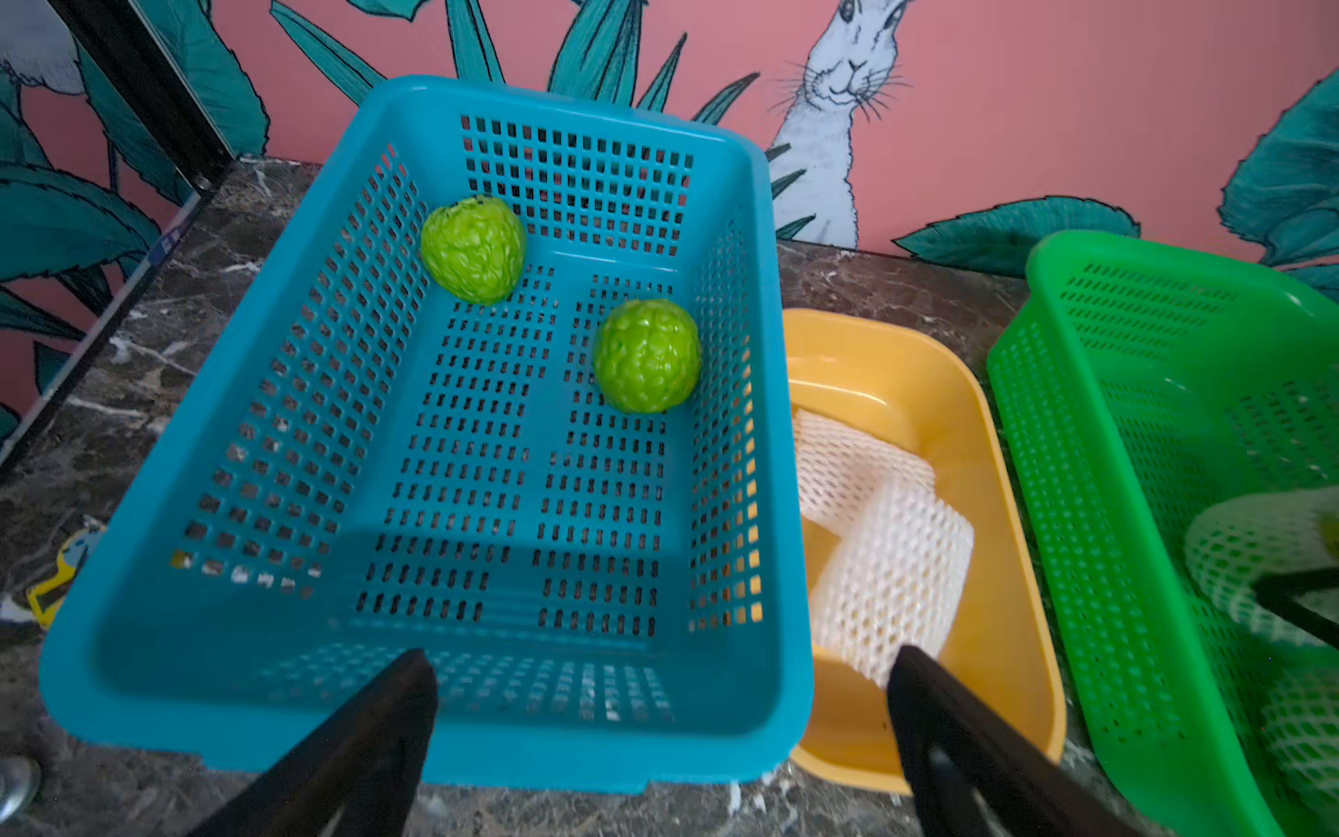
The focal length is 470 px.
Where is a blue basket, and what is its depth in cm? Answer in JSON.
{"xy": [217, 689], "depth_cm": 15.8}
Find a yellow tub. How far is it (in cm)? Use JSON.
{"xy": [1006, 579], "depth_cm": 25.8}
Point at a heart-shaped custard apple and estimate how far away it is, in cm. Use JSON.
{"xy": [475, 248], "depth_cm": 30.9}
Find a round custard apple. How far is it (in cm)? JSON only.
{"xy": [647, 354], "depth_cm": 28.2}
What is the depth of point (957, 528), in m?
0.256
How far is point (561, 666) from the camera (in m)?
0.234
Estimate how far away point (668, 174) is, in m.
0.345
